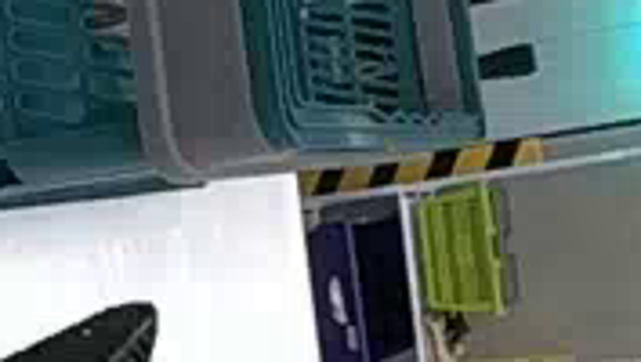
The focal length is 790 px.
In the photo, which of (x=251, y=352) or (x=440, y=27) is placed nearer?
(x=440, y=27)

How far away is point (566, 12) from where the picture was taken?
220.3 cm

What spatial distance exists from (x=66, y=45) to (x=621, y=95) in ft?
6.788

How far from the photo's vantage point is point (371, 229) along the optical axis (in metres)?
2.149

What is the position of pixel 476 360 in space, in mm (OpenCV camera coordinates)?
(464, 528, 2334)

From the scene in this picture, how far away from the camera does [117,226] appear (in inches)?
23.54

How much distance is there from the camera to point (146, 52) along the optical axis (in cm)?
30.2

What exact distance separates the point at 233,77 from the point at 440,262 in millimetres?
1826

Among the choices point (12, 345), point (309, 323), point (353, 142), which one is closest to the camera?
point (353, 142)

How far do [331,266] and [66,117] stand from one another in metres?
1.625

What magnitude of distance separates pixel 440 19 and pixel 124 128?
299 millimetres

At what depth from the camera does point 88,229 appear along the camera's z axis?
1.876 ft

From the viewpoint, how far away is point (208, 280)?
0.680 metres

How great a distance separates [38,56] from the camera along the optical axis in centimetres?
34.3

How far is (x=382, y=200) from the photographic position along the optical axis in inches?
85.48

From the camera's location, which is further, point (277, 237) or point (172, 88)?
point (277, 237)

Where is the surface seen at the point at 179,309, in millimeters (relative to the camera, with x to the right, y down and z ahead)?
(-104, 97, 645)

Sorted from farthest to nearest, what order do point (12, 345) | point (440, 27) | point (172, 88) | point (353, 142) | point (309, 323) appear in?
point (309, 323)
point (440, 27)
point (12, 345)
point (353, 142)
point (172, 88)

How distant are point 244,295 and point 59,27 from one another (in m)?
0.417

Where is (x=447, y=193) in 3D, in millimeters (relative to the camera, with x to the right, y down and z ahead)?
(338, 33, 2073)

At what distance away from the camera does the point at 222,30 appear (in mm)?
293

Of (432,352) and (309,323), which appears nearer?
(309,323)

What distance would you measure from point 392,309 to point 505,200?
434 millimetres
